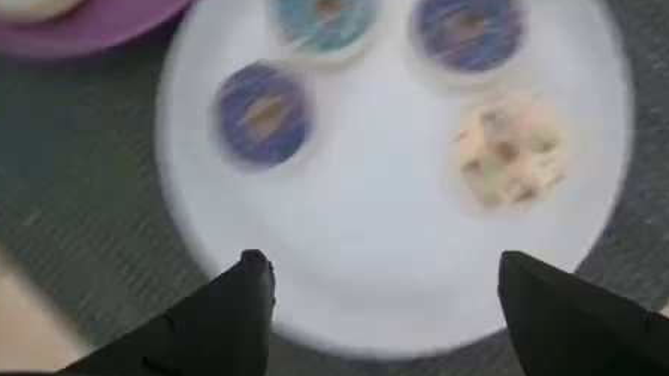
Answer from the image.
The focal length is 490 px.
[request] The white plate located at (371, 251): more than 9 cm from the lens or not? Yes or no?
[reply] yes
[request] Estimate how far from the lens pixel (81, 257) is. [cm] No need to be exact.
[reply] ~25 cm
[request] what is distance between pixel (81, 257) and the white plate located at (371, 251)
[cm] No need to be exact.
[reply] ~15 cm
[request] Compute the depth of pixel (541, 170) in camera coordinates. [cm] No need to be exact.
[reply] ~20 cm
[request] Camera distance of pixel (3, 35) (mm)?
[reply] ~226 mm
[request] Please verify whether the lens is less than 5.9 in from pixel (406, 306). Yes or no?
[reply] no
